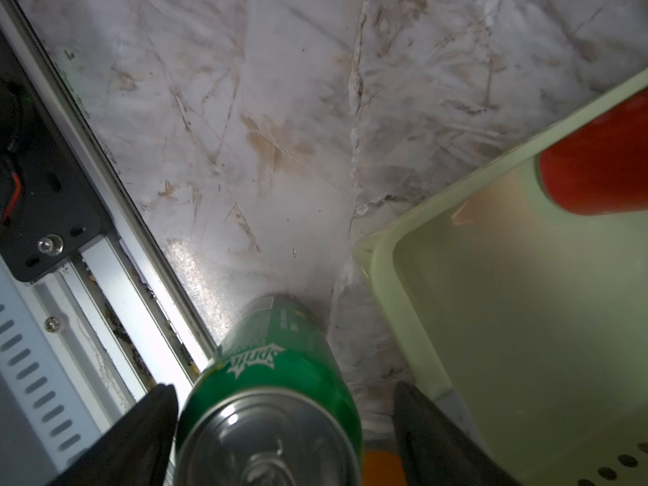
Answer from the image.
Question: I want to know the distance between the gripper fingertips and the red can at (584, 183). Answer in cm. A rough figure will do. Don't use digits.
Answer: Twenty-one centimetres

